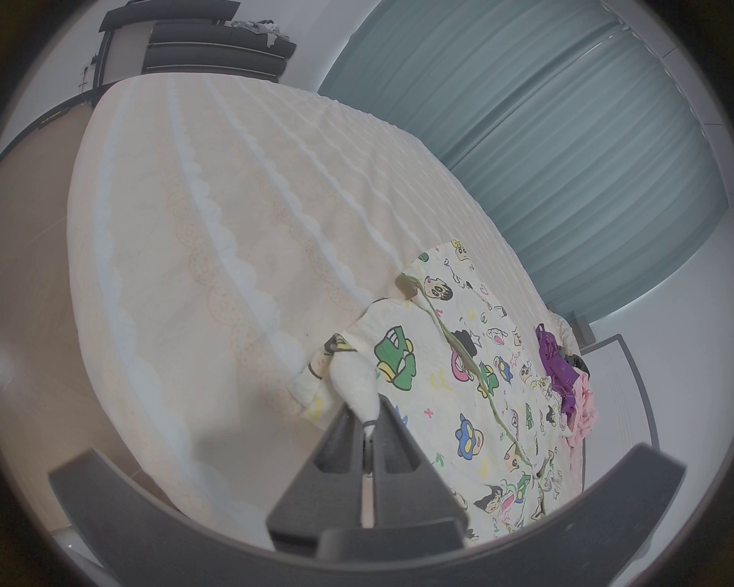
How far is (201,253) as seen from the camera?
0.101m

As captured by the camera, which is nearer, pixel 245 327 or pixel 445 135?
pixel 245 327

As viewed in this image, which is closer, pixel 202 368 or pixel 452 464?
pixel 202 368

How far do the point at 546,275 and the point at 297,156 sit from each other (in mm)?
1765

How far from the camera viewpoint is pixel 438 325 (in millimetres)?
186

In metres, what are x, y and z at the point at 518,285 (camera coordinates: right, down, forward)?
(0.574, -0.031, 0.637)

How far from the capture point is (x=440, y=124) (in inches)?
44.04

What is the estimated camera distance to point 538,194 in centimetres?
100.1

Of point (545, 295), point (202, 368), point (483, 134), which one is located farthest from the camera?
point (545, 295)

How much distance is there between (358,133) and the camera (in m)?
0.404

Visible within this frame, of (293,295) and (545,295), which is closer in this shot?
(293,295)

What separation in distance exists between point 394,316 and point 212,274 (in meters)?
0.131

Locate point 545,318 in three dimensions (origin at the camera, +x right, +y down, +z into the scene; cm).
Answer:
(91.0, 12.7, 79.0)

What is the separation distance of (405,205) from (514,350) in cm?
33.2

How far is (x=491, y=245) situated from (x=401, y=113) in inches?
54.10

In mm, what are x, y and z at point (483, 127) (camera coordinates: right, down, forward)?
(802, -1140, 989)

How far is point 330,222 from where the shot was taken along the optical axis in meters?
0.186

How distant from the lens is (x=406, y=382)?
0.141 meters

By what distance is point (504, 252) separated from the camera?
0.766 m

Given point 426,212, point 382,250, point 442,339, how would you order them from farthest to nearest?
point 426,212 → point 382,250 → point 442,339

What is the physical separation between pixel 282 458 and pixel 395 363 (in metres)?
0.097

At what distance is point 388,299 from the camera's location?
0.159 meters

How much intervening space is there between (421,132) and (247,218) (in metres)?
1.667
